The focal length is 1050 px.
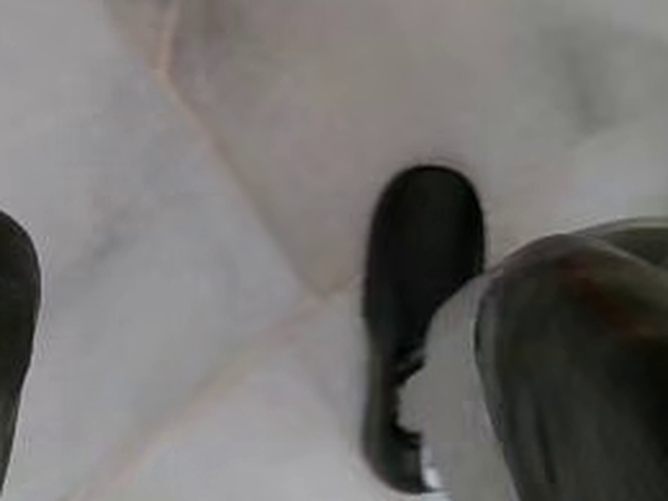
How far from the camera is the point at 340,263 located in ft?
2.16

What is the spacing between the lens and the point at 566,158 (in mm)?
668

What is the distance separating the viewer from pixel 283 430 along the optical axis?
661mm

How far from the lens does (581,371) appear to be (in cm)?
8.5

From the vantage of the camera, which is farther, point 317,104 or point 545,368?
point 317,104

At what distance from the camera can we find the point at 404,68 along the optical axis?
65.3 centimetres

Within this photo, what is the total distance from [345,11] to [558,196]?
6.84 inches

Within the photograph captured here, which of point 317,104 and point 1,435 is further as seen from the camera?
point 317,104

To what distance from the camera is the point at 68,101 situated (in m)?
0.63

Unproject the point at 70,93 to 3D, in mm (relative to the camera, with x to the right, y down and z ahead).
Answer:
(-164, -98, 634)

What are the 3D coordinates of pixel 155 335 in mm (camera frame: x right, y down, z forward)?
(-113, 53, 649)

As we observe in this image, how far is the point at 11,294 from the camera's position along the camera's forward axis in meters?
0.09

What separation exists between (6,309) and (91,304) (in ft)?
1.87

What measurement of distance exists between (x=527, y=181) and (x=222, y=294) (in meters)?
0.20

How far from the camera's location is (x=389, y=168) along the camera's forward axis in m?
0.66

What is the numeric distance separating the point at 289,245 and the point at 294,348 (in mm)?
64

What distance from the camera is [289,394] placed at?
0.66 metres

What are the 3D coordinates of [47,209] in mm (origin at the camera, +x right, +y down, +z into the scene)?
(-179, -26, 638)

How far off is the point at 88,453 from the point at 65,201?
0.16 m

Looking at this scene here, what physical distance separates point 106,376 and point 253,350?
9.4 cm

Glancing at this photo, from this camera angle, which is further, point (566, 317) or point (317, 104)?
point (317, 104)
